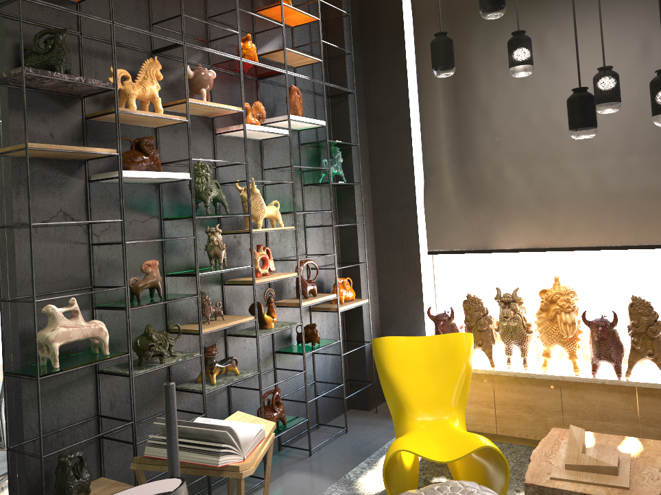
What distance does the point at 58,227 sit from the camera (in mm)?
3052

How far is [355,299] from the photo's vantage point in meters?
5.22

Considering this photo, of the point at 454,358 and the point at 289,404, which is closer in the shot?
the point at 454,358

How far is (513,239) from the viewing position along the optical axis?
15.8ft

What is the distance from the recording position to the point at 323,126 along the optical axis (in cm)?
471

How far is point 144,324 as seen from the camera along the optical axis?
3.50 meters

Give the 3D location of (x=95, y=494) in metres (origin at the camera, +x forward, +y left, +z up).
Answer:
(3.04, 1.14, -1.20)

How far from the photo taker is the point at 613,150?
439 centimetres

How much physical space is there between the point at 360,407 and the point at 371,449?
2.93ft

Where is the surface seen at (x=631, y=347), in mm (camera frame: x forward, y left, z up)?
(3882, -1891, -624)

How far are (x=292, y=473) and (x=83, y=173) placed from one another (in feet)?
7.74

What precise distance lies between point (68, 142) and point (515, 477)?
10.6 ft

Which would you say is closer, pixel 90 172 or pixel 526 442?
pixel 90 172

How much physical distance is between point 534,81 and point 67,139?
3.40 metres

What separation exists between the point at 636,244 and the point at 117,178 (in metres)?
3.54

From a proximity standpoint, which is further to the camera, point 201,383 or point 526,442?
point 526,442

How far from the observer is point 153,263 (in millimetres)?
3372

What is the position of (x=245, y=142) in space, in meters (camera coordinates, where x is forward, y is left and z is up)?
(3.87, 0.55, 0.68)

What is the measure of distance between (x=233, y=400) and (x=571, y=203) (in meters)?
2.84

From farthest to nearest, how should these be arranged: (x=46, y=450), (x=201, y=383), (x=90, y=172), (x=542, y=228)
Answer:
(x=542, y=228) > (x=201, y=383) > (x=90, y=172) > (x=46, y=450)

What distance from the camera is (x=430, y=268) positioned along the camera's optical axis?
5444 millimetres

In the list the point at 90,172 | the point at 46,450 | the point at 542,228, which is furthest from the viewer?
the point at 542,228

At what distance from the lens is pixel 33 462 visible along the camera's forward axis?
2.94 meters
